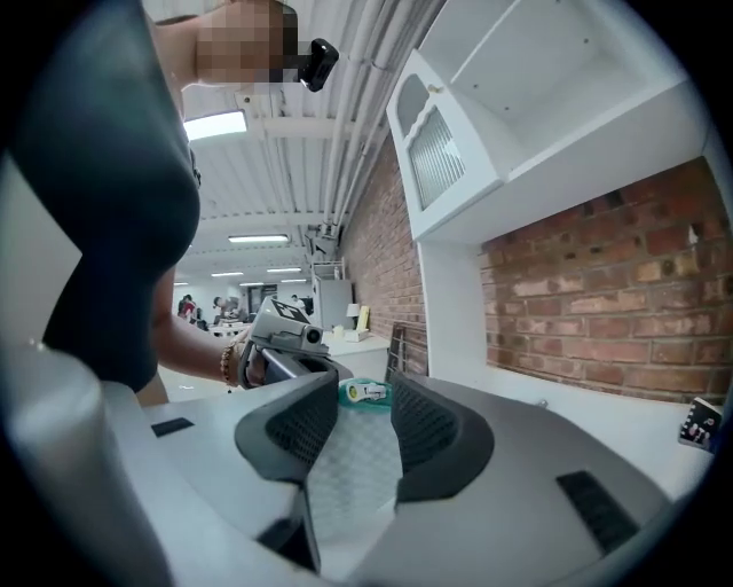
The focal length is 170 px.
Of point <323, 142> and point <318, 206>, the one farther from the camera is point <318, 206>.
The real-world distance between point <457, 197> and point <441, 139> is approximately 18 cm.
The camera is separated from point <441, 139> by 32 cm.
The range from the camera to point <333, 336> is 195 cm.
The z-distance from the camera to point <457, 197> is 31 cm.
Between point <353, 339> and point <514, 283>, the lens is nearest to point <514, 283>.
